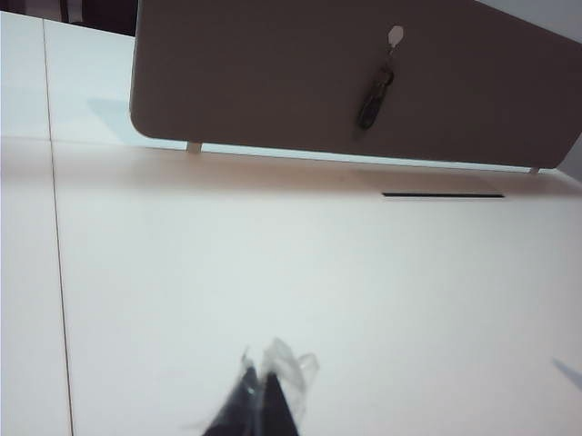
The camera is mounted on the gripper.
point (284, 243) depth value (m) ... 0.54
point (83, 17) depth value (m) ... 2.49
point (436, 63) depth value (m) ... 0.79
point (112, 125) depth value (m) ... 0.68
point (55, 305) depth value (m) ... 0.36
